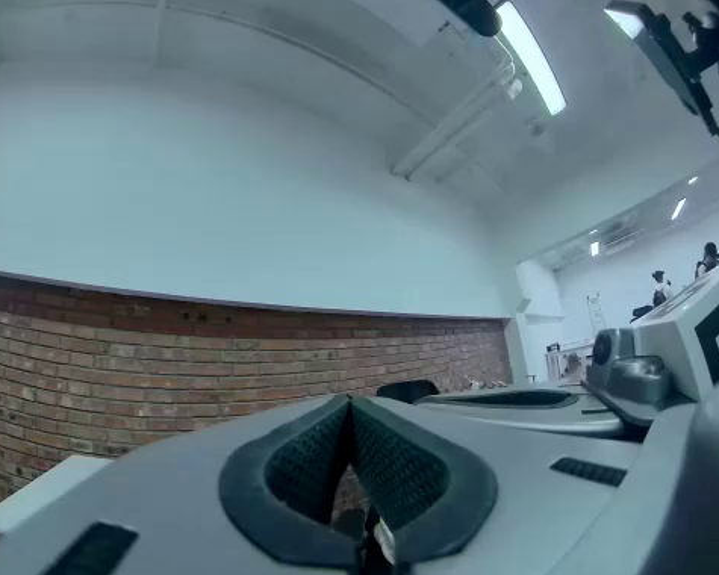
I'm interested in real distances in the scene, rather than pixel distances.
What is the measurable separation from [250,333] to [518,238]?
11.359ft

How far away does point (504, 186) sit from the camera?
291.4 centimetres

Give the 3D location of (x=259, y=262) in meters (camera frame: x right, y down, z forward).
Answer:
(-0.465, -0.117, 1.009)

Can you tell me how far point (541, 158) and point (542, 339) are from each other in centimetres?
334.8

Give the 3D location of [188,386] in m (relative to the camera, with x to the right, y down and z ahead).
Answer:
(-0.714, 0.421, 0.776)

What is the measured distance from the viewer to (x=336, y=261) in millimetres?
1285

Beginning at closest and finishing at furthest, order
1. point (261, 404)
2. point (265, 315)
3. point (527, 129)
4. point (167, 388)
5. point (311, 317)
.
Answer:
1. point (167, 388)
2. point (261, 404)
3. point (265, 315)
4. point (311, 317)
5. point (527, 129)

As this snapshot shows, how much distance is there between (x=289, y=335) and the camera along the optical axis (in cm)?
112.5

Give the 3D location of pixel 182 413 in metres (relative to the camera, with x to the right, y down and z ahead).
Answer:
(-0.724, 0.526, 0.723)

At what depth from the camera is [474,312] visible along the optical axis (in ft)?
6.85

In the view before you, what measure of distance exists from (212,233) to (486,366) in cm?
262.5

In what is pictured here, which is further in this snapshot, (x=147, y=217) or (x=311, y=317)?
(x=311, y=317)

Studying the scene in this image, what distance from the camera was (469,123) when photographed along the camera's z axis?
1.54m

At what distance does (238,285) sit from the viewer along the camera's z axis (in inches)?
36.24

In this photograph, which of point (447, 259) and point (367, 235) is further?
point (447, 259)

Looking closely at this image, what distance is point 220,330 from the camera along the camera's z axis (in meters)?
0.93

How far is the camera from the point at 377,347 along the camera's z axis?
1435mm

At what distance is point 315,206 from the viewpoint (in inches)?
51.87

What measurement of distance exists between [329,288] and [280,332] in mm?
338

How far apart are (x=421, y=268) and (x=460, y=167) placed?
1597mm

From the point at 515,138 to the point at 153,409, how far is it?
375.9 cm

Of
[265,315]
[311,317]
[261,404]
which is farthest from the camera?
[311,317]

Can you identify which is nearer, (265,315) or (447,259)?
(265,315)
